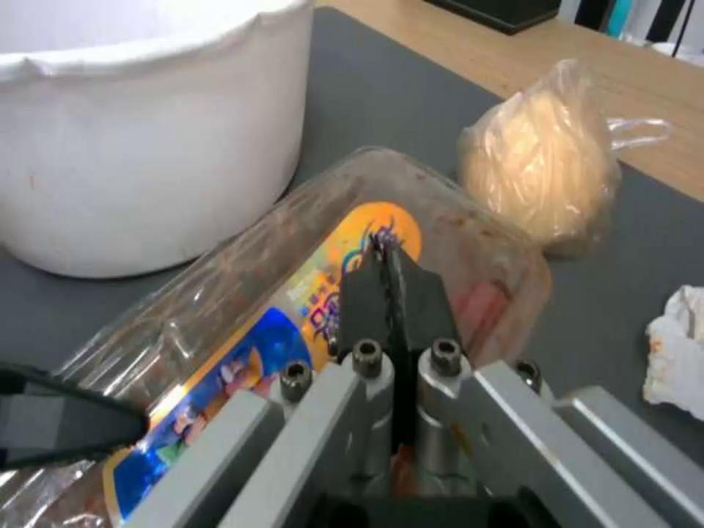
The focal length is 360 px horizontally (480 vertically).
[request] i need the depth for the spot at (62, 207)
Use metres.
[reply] 0.150 m
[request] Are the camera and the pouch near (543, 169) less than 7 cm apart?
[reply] no
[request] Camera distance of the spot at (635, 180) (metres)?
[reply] 0.260 m
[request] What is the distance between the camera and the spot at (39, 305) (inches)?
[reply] 7.2 in
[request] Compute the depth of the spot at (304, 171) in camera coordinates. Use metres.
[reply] 0.258 m
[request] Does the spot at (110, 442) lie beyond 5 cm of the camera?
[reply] yes
